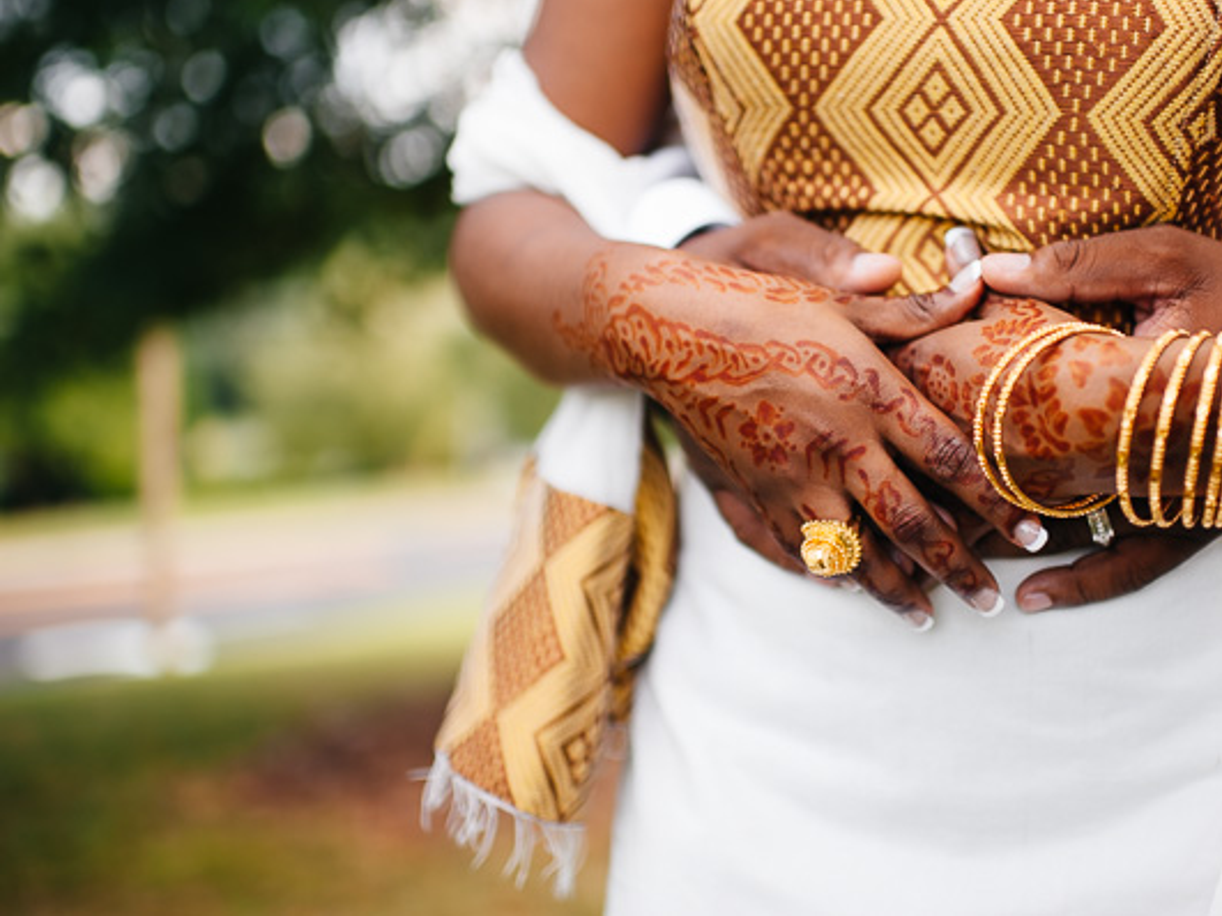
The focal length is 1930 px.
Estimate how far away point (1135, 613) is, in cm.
83.9
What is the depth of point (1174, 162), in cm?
81.9
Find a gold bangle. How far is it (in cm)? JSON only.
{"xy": [1131, 426], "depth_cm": 74.8}
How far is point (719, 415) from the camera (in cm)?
80.8
